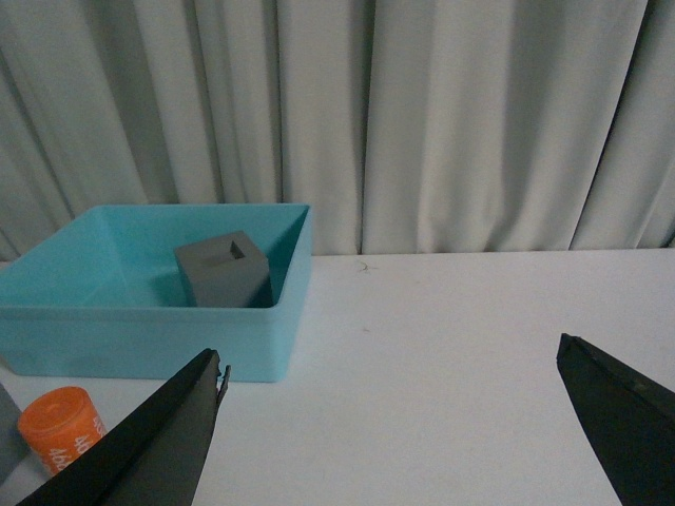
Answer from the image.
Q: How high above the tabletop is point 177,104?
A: about 23.9 centimeters
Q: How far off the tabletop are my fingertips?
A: about 27.1 centimeters
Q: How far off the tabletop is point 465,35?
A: about 30.8 centimeters
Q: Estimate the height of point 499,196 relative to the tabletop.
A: about 9.4 centimeters
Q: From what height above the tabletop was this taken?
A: about 34.3 centimeters
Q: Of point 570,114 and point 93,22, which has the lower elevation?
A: point 570,114
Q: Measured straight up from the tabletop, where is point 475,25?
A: about 31.9 centimeters
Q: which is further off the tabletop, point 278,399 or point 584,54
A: point 584,54
